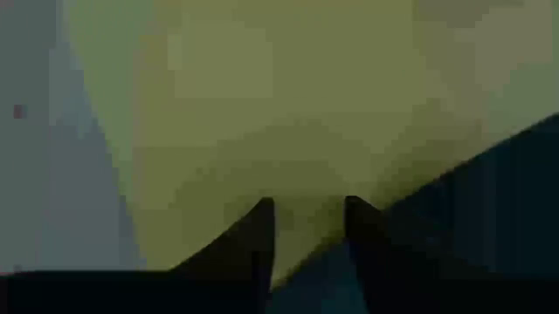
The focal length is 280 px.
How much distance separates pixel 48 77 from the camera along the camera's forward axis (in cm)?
10.2

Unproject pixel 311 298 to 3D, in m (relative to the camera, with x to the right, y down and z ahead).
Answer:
(0.013, 0.058, 0.115)

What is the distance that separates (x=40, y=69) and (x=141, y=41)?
0.125 ft

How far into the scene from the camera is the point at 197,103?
0.106 m

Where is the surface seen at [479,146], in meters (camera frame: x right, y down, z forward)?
(0.079, -0.004, 0.112)

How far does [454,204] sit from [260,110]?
0.086 meters

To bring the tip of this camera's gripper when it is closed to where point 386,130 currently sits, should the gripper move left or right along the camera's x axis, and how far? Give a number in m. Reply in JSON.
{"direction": "right", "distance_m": 0.031}

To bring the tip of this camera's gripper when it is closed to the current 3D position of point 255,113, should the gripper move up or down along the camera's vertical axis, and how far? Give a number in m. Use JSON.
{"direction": "up", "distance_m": 0.035}

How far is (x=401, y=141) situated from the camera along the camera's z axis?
0.362 ft

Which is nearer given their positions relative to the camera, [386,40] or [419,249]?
[419,249]

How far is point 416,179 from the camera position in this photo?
11.2 cm

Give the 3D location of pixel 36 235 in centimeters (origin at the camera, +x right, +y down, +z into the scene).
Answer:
(-9.6, 3.1, 11.0)

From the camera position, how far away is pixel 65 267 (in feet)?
0.367

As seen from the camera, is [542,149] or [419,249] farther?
[542,149]

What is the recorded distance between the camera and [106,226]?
110mm

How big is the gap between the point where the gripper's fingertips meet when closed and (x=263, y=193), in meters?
0.018

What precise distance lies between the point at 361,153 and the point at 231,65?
60mm

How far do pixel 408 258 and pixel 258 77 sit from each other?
77mm

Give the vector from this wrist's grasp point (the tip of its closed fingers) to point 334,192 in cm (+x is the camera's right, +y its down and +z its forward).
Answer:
(1.1, -0.5, 0.2)

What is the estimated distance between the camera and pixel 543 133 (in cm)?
11.2

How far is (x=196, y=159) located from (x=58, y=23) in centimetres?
6.8

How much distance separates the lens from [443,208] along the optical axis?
11.3 cm

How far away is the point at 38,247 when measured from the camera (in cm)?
11.0

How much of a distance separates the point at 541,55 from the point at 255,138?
0.378 ft

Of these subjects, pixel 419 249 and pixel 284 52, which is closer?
pixel 419 249
